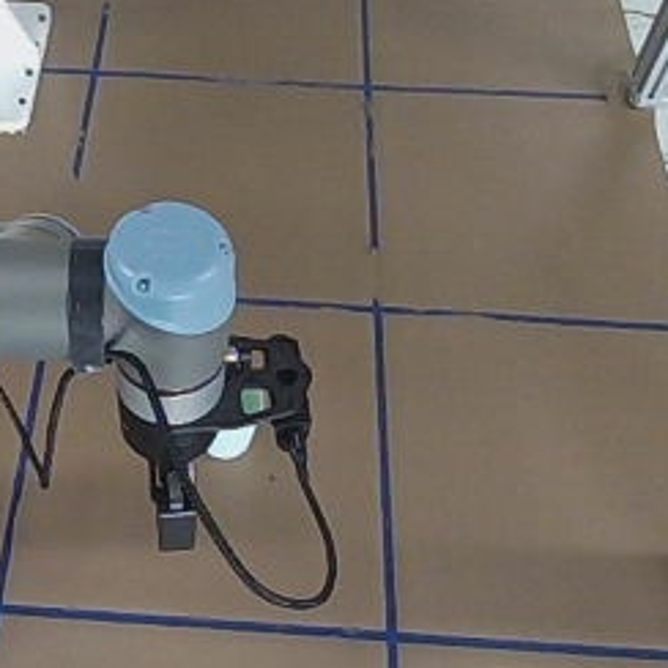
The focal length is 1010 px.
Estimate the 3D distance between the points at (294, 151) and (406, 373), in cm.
38.0
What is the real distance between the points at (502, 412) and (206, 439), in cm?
56.0
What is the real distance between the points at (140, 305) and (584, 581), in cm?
69.7
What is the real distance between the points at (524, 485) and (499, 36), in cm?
75.7
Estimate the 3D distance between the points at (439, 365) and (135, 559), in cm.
42.7
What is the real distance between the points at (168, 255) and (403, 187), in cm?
85.1
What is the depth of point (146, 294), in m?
0.57
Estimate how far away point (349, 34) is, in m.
1.54
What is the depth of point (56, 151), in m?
1.39
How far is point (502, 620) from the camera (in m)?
1.02
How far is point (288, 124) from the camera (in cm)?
142.3
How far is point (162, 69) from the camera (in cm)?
149.4
